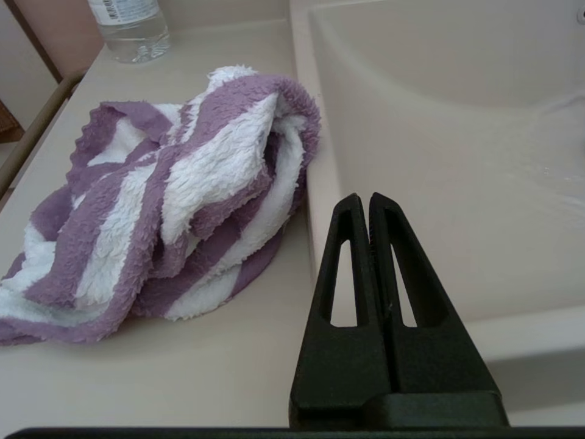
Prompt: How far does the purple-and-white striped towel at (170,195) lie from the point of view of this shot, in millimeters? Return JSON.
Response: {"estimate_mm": 158}

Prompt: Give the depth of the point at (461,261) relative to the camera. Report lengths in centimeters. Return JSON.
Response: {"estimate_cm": 26.6}

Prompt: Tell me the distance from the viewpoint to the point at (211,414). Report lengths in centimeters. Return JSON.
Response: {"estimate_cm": 18.1}

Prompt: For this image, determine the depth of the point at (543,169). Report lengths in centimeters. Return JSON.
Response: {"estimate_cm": 32.9}

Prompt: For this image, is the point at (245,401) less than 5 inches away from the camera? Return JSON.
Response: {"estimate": false}

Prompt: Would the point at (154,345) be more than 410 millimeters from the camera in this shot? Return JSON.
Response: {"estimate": false}

